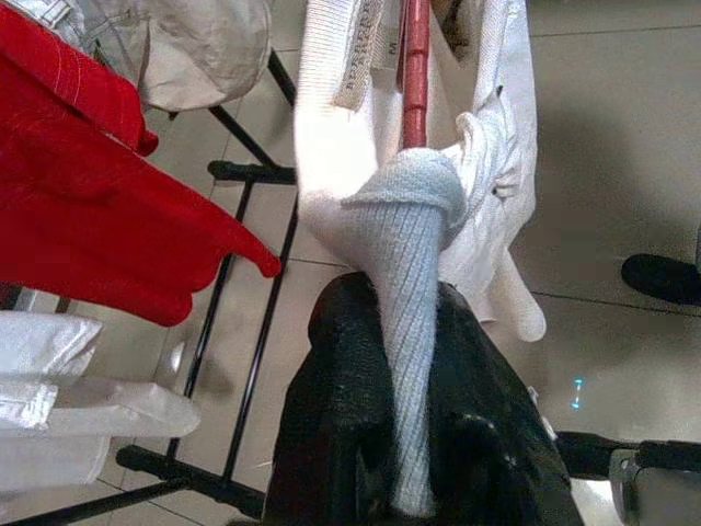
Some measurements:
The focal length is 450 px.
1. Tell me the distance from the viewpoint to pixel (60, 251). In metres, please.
0.551 m.
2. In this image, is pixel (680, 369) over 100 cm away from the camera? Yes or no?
No.
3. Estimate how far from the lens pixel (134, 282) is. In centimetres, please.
65.9 cm.
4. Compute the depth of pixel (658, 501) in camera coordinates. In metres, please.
0.384 m.
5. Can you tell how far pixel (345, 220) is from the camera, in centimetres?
7.2 cm.
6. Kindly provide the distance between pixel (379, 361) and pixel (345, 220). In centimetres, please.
2.3 cm.
